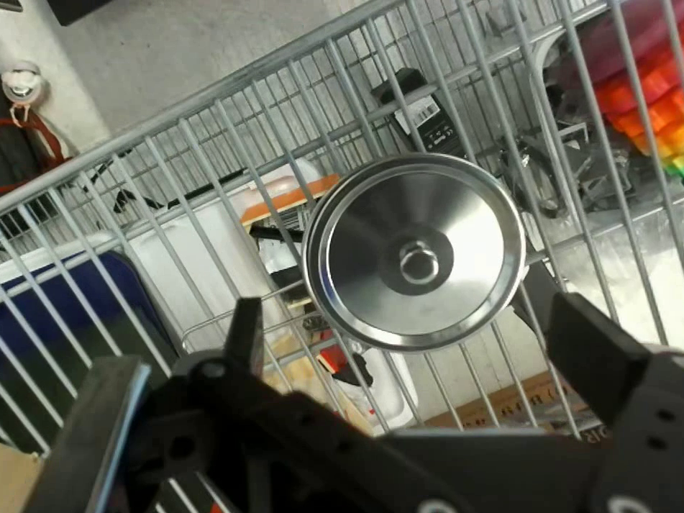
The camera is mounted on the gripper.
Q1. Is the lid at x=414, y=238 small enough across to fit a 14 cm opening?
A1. yep

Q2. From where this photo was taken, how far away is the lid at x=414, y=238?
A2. 0.255 m

